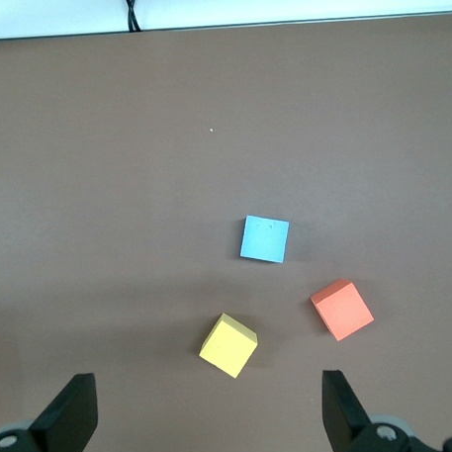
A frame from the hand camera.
**Question:** If the photo is rotated 180 degrees, on which side of the yellow block located at (x=228, y=346) does the orange cube located at (x=343, y=311) appear, right or left?
**Answer:** left

**Question:** To widen the gap between the orange cube located at (x=343, y=311) and the yellow block located at (x=228, y=346) by moving only the yellow block located at (x=228, y=346), should it be shoved right or left in the image?
**Answer:** left

